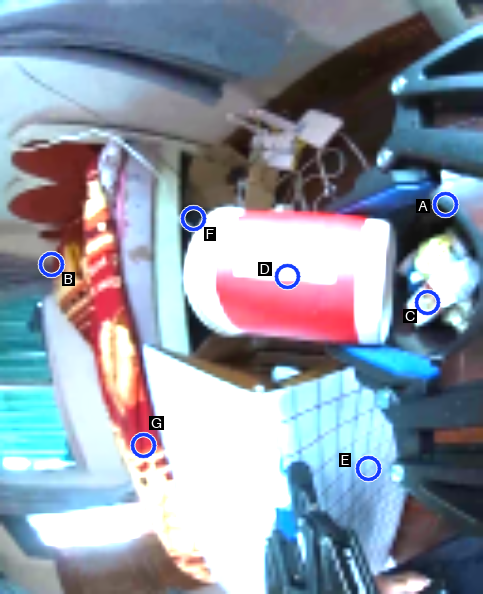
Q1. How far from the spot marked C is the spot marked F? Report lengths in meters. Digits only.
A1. 0.865

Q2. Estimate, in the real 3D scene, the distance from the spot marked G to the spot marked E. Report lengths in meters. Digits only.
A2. 0.649

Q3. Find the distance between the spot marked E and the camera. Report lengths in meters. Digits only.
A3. 0.346

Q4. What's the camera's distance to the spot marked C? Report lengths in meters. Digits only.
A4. 0.354

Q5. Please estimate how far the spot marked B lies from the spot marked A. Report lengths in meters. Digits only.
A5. 2.342

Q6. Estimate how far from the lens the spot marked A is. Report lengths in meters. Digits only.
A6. 0.237

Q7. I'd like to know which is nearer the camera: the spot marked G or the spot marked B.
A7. spot marked G

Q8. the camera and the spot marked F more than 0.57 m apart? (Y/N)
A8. Y.

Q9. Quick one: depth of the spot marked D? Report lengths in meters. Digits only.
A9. 0.093

